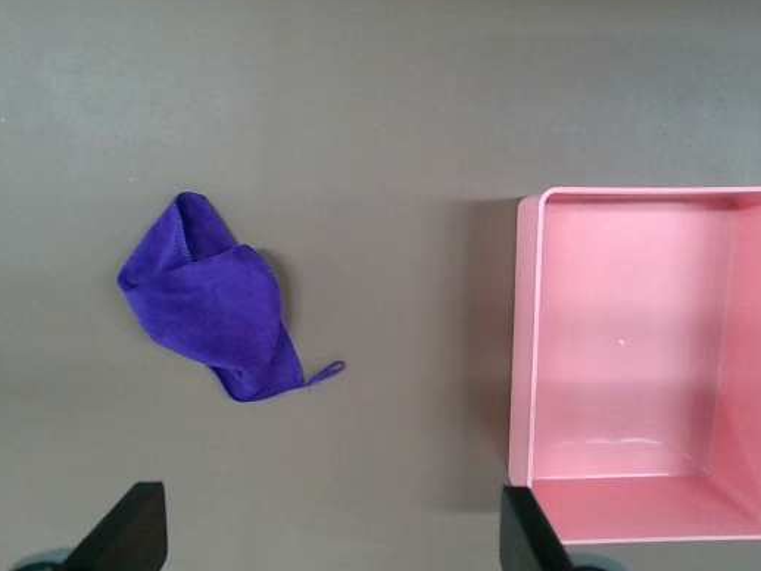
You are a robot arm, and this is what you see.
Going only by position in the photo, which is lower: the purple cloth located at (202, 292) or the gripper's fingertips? The gripper's fingertips
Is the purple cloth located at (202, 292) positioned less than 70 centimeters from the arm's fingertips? Yes
